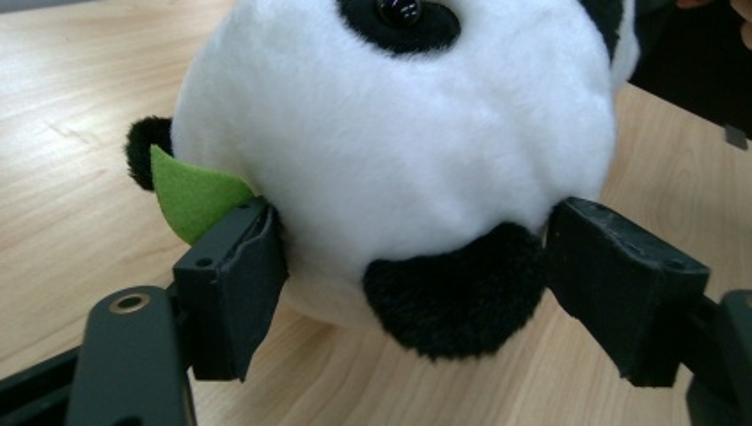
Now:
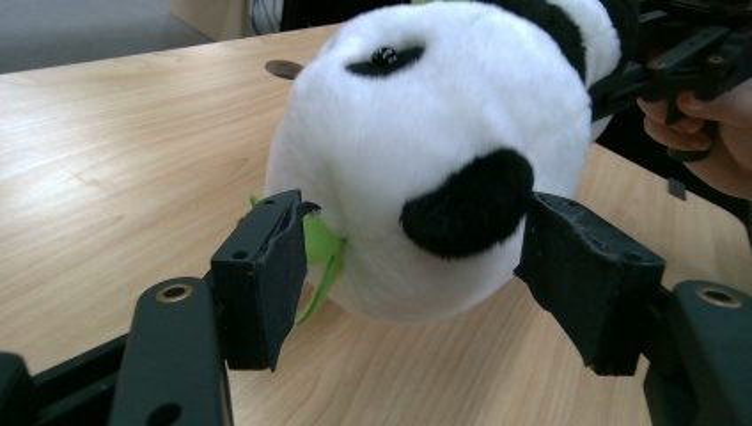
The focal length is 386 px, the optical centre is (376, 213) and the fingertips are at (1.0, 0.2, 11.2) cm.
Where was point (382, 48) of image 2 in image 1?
out of view
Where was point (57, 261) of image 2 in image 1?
[29, 221]
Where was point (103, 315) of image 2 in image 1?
[80, 281]
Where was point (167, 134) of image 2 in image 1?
[157, 81]
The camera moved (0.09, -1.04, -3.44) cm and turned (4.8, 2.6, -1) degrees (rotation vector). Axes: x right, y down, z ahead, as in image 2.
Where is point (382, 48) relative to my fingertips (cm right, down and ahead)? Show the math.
Same point in image 1: out of view, so can't triangulate
Depth ~ 13.7 cm
Right of the camera = (x - centre x) * depth / focal length = (382 - 376) * 13.7 / 386 = 0.2 cm
Down from the camera = (y - centre y) * depth / focal length = (48 - 213) * 13.7 / 386 = -5.9 cm
Offset = (right, down, depth) - fingertips = (0.2, -5.9, 13.7) - (1.0, 0.2, 11.2) = (-0.8, -6.1, 2.5) cm
Between the fingers? no
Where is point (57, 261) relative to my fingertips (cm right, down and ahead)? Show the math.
Same point in image 1: (29, 221)
Lens distortion: small
With the camera's turn undone = (29, 221) rotated by (-4.8, -2.6, 1) degrees = (-6, 248)
Parallax in x = -6 - 57 = -63 px
Pixels from centre = -6 - 376 = -382 px
Depth = (focal length * move right - pixels from centre * move ahead) / parallax = (386 * 0.09 - (-382) * (-3.44)) / (-63) = (34.74 - 1314.08) / (-63) = -1279.34 / (-63) = 20.3 cm
Right of the camera = (x - centre x) * depth / focal length = (57 - 376) * 20.3 / 386 = -16.8 cm
Down from the camera = (y - centre y) * depth / focal length = (261 - 213) * 20.3 / 386 = 2.5 cm
Offset = (right, down, depth) - fingertips = (-16.8, 2.5, 20.3) - (1.0, 0.2, 11.2) = (-17.8, 2.3, 9.1) cm
Between the fingers? no
